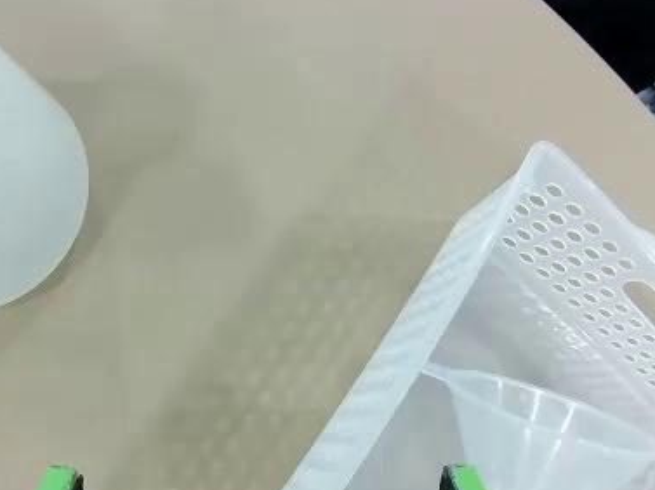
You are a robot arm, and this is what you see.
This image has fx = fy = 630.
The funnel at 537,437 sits 11.6 inches from the camera.
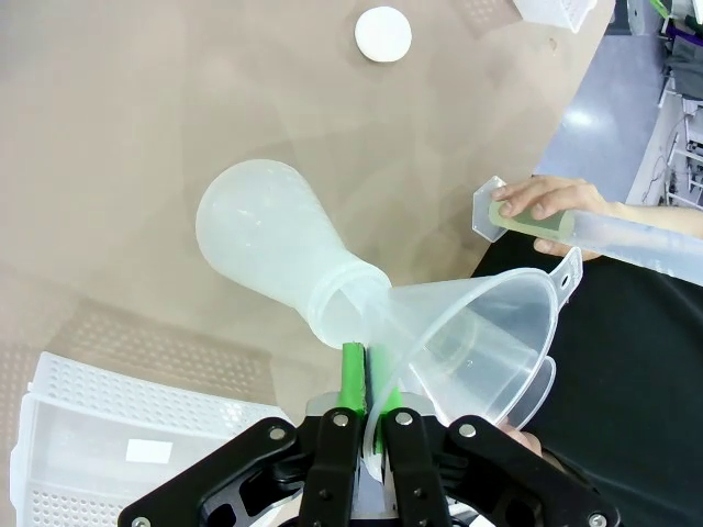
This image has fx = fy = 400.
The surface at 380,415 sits 4.5 inches from the camera.
